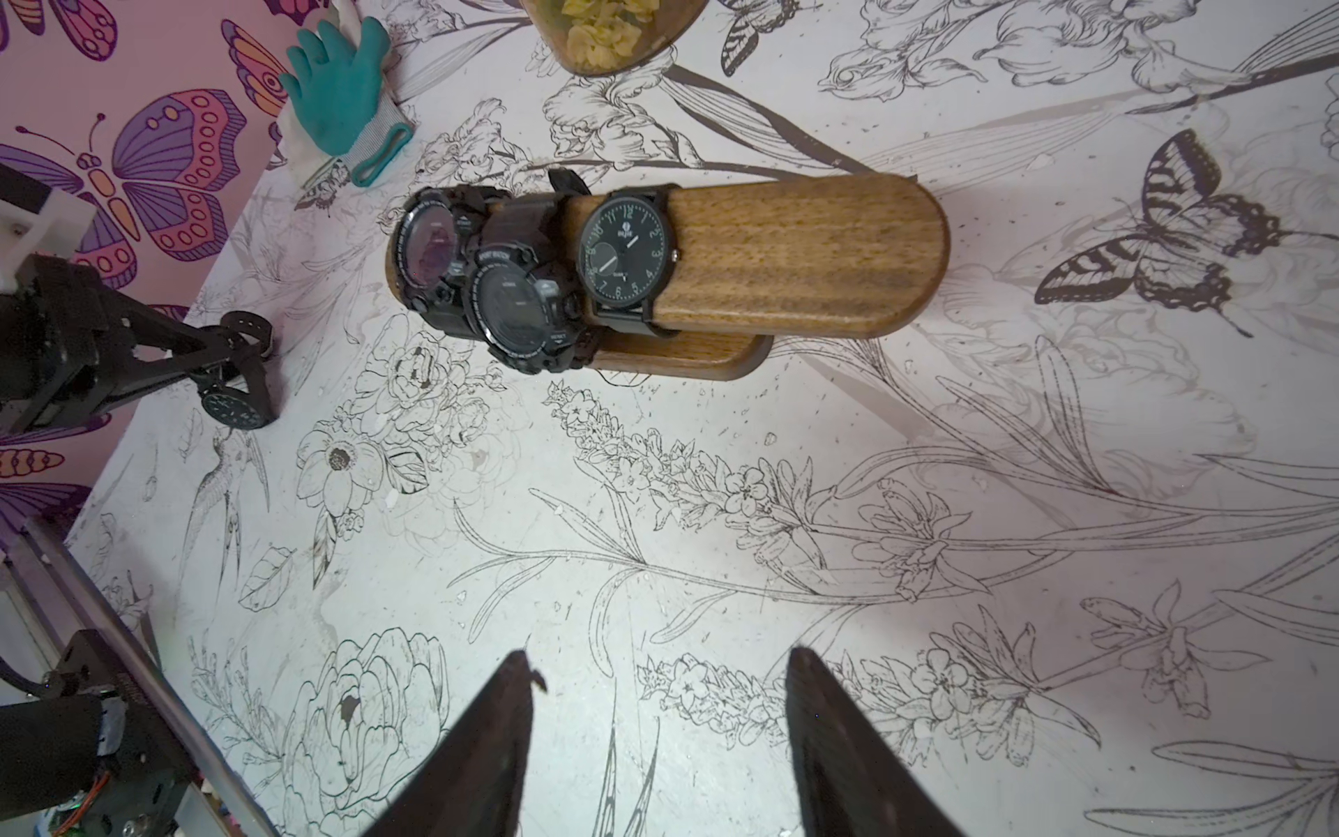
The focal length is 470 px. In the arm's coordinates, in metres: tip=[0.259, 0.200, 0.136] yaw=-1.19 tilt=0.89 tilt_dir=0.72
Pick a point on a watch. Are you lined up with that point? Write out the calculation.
Watch: at (625, 254)
Going straight down, the gripper lands at: (771, 639)
Error right in the picture ≈ -0.030 m
Error up in the picture ≈ 0.129 m
Picture right, in the arm's axes = (cos(yaw), sin(yaw)) = (cos(-1.19), sin(-1.19)) = (0.372, -0.928)
Picture up, in the arm's axes = (-sin(yaw), cos(yaw)) = (0.928, 0.372)
Move = error right · picture right + error up · picture up = -0.030 · (0.372, -0.928) + 0.129 · (0.928, 0.372) = (0.109, 0.076) m
New position = tip + move = (0.259, 0.200) + (0.109, 0.076) = (0.368, 0.276) m
Distance to move = √(0.109² + 0.076²) = 0.133 m
Lined up (within 0.02 m)? 0.133 ≥ 0.02, so no
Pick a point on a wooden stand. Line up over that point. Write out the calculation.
Wooden stand: at (811, 257)
Going straight down, the gripper lands at: (771, 639)
Error right in the picture ≈ 0.037 m
Error up in the picture ≈ 0.116 m
Picture right, in the arm's axes = (cos(yaw), sin(yaw)) = (cos(-1.19), sin(-1.19)) = (0.372, -0.928)
Picture up, in the arm's axes = (-sin(yaw), cos(yaw)) = (0.928, 0.372)
Move = error right · picture right + error up · picture up = 0.037 · (0.372, -0.928) + 0.116 · (0.928, 0.372) = (0.121, 0.009) m
New position = tip + move = (0.259, 0.200) + (0.121, 0.009) = (0.380, 0.209) m
Distance to move = √(0.121² + 0.009²) = 0.121 m
Lined up to begin with (within 0.02 m)? 0.121 ≥ 0.02, so no
